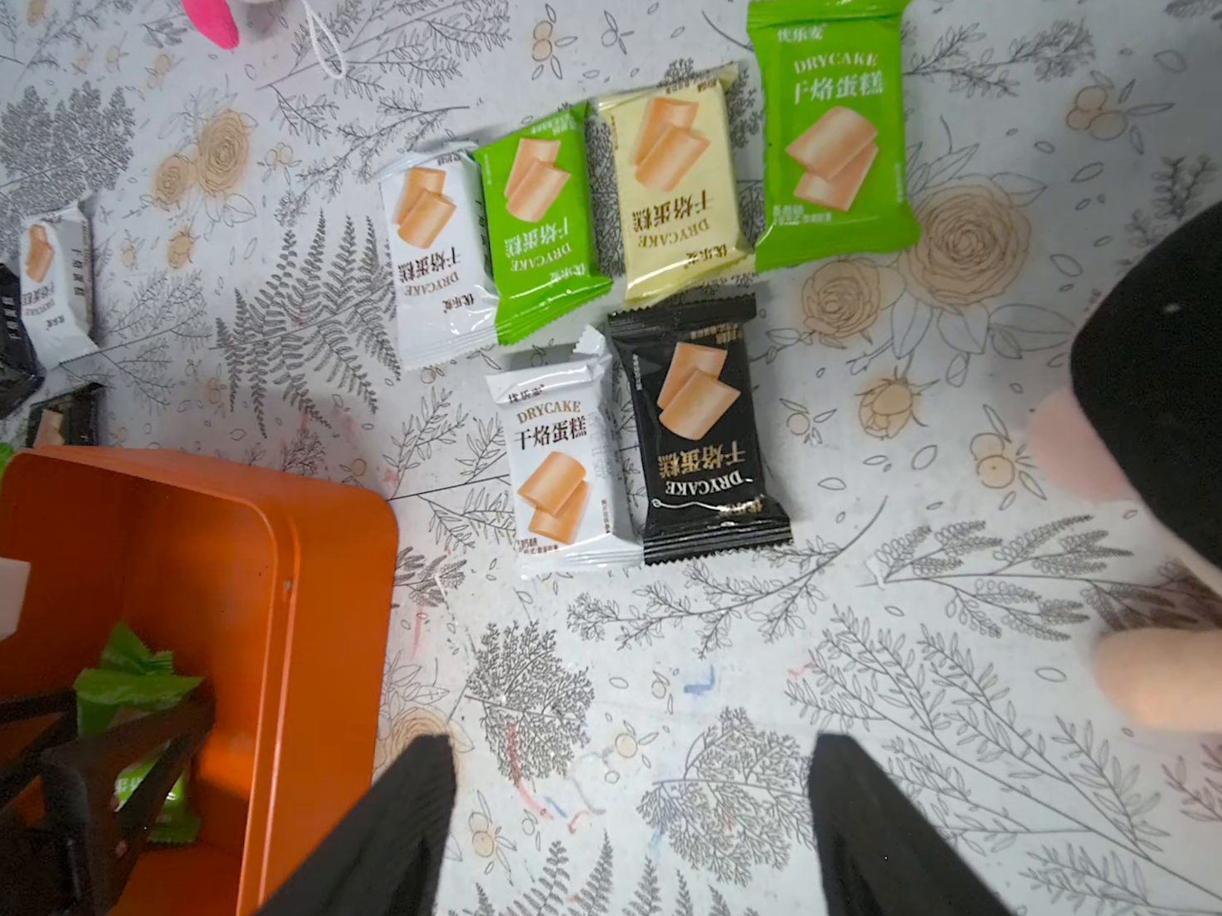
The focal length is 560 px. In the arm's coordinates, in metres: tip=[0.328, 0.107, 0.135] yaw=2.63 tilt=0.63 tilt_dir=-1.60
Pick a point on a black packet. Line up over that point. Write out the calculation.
Black packet: pixel (714, 510)
Spot straight below the gripper: (737, 622)
Gap right in the image ≈ -0.005 m
Gap up in the image ≈ 0.038 m
Image right, in the arm's axes = (cos(yaw), sin(yaw)) = (cos(2.63), sin(2.63)) = (-0.872, 0.490)
Image up, in the arm's axes = (-sin(yaw), cos(yaw)) = (-0.490, -0.872)
Move = gap right * image right + gap up * image up = -0.005 * (-0.872, 0.490) + 0.038 * (-0.490, -0.872) = (-0.014, -0.036) m
Target = tip + move = (0.328, 0.107) + (-0.014, -0.036) = (0.314, 0.071) m
Length of the move = sqrt((-0.014)^2 + (-0.036)^2) = 0.039 m
Lined up to begin with (within 0.02 m)? 0.039 >= 0.02, so no
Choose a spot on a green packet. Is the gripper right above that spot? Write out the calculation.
Green packet: pixel (825, 42)
Spot straight below the gripper: (737, 622)
Gap right in the image ≈ 0.034 m
Gap up in the image ≈ 0.185 m
Image right, in the arm's axes = (cos(yaw), sin(yaw)) = (cos(2.63), sin(2.63)) = (-0.872, 0.490)
Image up, in the arm's axes = (-sin(yaw), cos(yaw)) = (-0.490, -0.872)
Move = gap right * image right + gap up * image up = 0.034 * (-0.872, 0.490) + 0.185 * (-0.490, -0.872) = (-0.120, -0.145) m
Target = tip + move = (0.328, 0.107) + (-0.120, -0.145) = (0.208, -0.038) m
Length of the move = sqrt((-0.120)^2 + (-0.145)^2) = 0.188 m
Lined up (within 0.02 m)? 0.188 >= 0.02, so no
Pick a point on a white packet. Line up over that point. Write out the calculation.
White packet: pixel (569, 496)
Spot straight below the gripper: (737, 622)
Gap right in the image ≈ -0.062 m
Gap up in the image ≈ 0.042 m
Image right, in the arm's axes = (cos(yaw), sin(yaw)) = (cos(2.63), sin(2.63)) = (-0.872, 0.490)
Image up, in the arm's axes = (-sin(yaw), cos(yaw)) = (-0.490, -0.872)
Move = gap right * image right + gap up * image up = -0.062 * (-0.872, 0.490) + 0.042 * (-0.490, -0.872) = (0.033, -0.067) m
Target = tip + move = (0.328, 0.107) + (0.033, -0.067) = (0.361, 0.040) m
Length of the move = sqrt(0.033^2 + (-0.067)^2) = 0.075 m
Lined up to begin with (within 0.02 m)? 0.075 >= 0.02, so no
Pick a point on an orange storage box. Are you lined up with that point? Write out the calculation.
Orange storage box: pixel (241, 562)
Spot straight below the gripper: (737, 622)
Gap right in the image ≈ -0.252 m
Gap up in the image ≈ 0.010 m
Image right, in the arm's axes = (cos(yaw), sin(yaw)) = (cos(2.63), sin(2.63)) = (-0.872, 0.490)
Image up, in the arm's axes = (-sin(yaw), cos(yaw)) = (-0.490, -0.872)
Move = gap right * image right + gap up * image up = -0.252 * (-0.872, 0.490) + 0.010 * (-0.490, -0.872) = (0.215, -0.132) m
Target = tip + move = (0.328, 0.107) + (0.215, -0.132) = (0.543, -0.025) m
Length of the move = sqrt(0.215^2 + (-0.132)^2) = 0.252 m
Lined up (within 0.02 m)? 0.252 >= 0.02, so no
